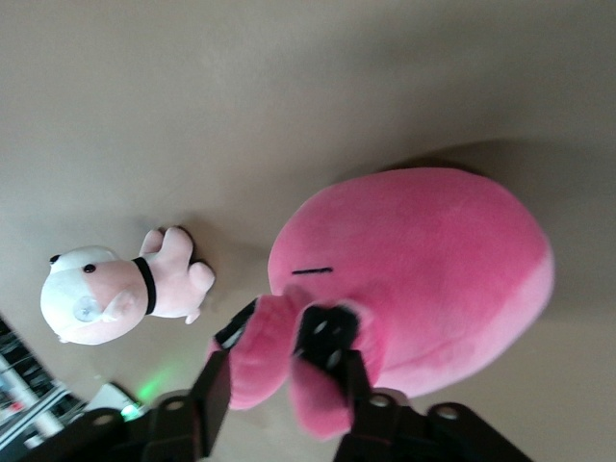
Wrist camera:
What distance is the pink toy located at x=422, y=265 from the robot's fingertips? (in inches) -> 3.5 in
